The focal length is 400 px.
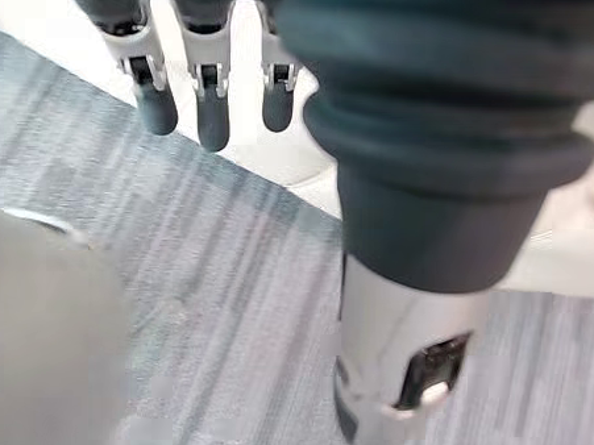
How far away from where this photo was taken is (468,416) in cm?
87.3

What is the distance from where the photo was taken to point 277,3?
0.213 ft

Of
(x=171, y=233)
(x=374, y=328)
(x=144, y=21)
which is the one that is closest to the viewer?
(x=374, y=328)

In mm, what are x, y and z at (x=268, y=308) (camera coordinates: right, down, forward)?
(-50, 146, 677)

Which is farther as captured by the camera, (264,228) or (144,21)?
(264,228)

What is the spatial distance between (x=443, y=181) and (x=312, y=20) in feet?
0.099

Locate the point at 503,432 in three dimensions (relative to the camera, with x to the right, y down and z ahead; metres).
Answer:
(0.448, 0.458, 0.914)

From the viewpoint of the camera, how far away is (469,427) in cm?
87.3

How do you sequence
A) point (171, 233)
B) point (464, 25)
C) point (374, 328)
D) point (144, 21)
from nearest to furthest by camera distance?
point (464, 25), point (374, 328), point (144, 21), point (171, 233)

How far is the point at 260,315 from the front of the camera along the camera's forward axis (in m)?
0.669

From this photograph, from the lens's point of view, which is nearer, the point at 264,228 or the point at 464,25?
the point at 464,25

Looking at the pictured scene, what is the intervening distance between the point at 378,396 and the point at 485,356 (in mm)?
943

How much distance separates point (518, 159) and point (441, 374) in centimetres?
4.5

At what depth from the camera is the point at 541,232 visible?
16.41 inches

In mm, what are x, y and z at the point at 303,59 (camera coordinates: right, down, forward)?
(1, -26, 63)

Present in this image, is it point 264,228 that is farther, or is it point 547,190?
point 264,228

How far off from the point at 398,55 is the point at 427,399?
6.7 cm

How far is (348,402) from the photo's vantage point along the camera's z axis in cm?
8.7

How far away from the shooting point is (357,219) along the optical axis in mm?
73

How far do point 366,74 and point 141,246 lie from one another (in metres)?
0.580

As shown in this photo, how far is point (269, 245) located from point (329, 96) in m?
0.632

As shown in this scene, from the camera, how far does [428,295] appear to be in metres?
0.072

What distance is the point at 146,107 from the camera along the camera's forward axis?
15.0 cm
